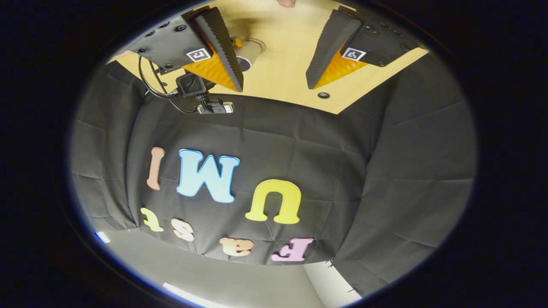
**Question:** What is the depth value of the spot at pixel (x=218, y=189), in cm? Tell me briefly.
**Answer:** Roughly 80.8 cm from the viewpoint.

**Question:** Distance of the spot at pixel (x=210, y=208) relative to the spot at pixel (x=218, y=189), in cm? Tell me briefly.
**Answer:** Roughly 18.9 cm.

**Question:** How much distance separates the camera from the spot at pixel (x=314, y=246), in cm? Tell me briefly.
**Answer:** Its depth is about 86.2 cm.

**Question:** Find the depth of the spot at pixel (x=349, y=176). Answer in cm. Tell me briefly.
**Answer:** Its depth is about 88.0 cm.

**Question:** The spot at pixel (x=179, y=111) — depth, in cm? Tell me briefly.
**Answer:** Depth: 78.2 cm.

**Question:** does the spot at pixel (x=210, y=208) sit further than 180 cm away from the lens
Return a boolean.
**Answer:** false

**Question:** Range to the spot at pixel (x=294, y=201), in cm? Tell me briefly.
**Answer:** The depth is 84.9 cm.

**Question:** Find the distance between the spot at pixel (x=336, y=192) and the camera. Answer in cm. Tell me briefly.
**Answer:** About 87.2 cm from the camera.

